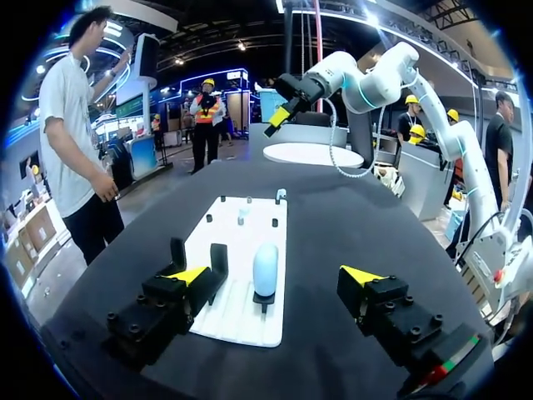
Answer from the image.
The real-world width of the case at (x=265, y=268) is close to 2 cm.
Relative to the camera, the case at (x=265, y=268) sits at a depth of 15 cm.
